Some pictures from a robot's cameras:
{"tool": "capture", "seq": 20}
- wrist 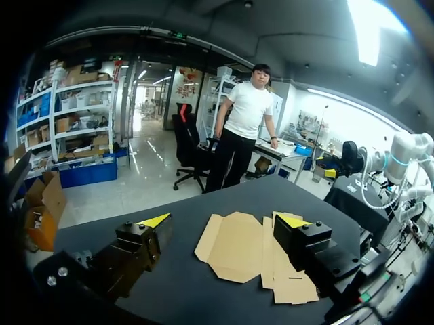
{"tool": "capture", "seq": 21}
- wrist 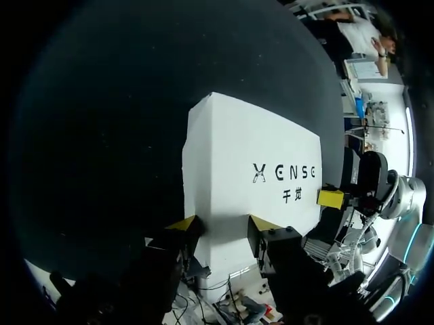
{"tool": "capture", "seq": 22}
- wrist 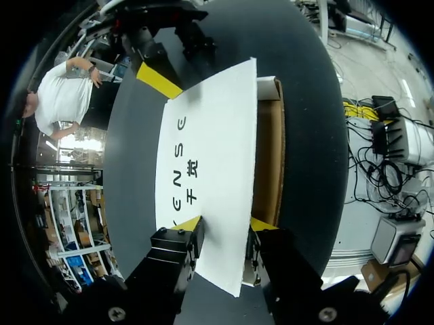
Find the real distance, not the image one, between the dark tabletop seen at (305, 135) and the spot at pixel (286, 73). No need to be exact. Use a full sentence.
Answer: The distance of the dark tabletop seen at (305, 135) from the spot at pixel (286, 73) is about 9 cm.
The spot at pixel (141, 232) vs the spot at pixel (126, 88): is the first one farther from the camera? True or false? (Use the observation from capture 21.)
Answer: true
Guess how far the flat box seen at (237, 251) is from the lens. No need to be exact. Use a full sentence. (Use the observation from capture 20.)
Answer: Measured from the camera, the flat box seen at (237, 251) is 35 cm away.
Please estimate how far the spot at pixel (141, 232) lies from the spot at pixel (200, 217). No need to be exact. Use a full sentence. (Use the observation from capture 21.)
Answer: distance from the spot at pixel (141, 232) to the spot at pixel (200, 217) is roughly 7 cm
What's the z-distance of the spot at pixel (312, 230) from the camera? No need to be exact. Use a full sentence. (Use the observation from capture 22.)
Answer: The camera sees the spot at pixel (312, 230) at a depth of 12 cm.
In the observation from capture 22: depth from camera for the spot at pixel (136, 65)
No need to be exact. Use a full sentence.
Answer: The camera is separated from the spot at pixel (136, 65) by 7 cm.
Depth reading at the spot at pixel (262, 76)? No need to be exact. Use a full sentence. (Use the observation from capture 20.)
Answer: From where the picture was taken, the spot at pixel (262, 76) is about 107 cm away.
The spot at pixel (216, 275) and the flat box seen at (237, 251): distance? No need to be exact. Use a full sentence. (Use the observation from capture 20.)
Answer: From the spot at pixel (216, 275) to the flat box seen at (237, 251) it is 10 cm.
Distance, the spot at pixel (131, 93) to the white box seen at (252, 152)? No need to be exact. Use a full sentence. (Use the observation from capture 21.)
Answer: The spot at pixel (131, 93) and the white box seen at (252, 152) are 12 cm apart.
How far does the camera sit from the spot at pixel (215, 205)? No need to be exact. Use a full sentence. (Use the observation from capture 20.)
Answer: Looking through the camera, the spot at pixel (215, 205) is about 52 cm away.
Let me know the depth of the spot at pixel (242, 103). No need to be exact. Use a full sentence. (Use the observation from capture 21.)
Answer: Relative to the camera, the spot at pixel (242, 103) sits at a depth of 11 cm.
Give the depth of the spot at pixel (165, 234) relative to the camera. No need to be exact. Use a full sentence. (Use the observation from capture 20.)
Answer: The spot at pixel (165, 234) has a depth from the camera of 9 cm.
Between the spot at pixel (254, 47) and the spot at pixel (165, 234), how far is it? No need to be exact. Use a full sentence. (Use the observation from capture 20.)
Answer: From the spot at pixel (165, 234) to the spot at pixel (254, 47) it is 390 cm.
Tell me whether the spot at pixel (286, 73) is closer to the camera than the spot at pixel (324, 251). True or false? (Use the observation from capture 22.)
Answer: false
